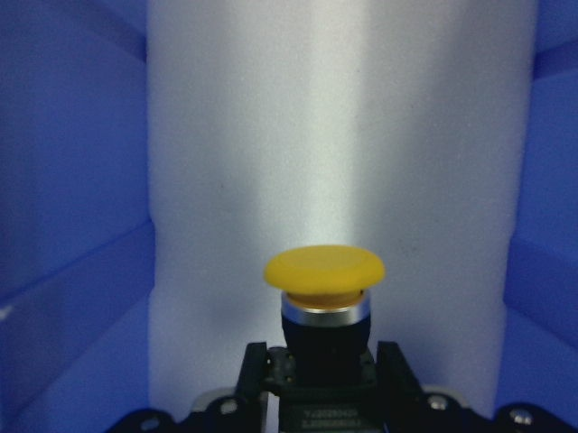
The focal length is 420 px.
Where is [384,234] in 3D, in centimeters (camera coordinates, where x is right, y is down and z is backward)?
(4.5, 0.8, -20.3)

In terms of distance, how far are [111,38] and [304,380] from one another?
13.7cm

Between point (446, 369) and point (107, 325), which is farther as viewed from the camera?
point (446, 369)

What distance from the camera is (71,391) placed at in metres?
0.13

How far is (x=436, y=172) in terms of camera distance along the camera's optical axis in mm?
199

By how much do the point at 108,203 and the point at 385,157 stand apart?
122mm

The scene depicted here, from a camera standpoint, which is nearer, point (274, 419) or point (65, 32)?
point (65, 32)

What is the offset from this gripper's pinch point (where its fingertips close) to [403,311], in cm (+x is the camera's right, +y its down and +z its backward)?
(4.4, -1.0, -4.8)

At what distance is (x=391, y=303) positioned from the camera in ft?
0.68

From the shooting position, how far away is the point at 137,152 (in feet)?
0.60

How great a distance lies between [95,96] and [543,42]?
0.18m

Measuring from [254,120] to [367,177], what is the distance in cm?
5.9

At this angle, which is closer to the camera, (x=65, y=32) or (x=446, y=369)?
(x=65, y=32)

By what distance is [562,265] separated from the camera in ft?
0.55

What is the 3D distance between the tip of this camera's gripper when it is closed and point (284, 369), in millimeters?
21

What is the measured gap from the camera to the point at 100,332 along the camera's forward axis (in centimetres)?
15.1

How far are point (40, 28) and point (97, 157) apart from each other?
4.6 centimetres

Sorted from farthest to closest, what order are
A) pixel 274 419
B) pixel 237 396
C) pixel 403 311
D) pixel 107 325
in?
pixel 403 311 > pixel 274 419 > pixel 107 325 > pixel 237 396

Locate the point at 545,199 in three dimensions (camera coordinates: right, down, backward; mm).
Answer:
(110, -7, -181)

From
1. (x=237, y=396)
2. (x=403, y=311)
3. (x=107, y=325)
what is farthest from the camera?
(x=403, y=311)

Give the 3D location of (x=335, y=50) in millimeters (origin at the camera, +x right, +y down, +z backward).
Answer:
(20, -76, -191)

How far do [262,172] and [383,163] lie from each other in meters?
0.06

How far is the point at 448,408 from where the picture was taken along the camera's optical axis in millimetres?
109

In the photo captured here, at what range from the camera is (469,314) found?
20.8 centimetres

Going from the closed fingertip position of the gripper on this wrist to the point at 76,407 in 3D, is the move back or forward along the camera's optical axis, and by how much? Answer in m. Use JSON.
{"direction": "back", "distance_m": 0.022}

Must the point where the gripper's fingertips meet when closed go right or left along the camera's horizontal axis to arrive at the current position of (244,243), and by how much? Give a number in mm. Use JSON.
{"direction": "left", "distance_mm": 34}

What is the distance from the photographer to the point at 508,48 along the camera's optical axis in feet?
0.63
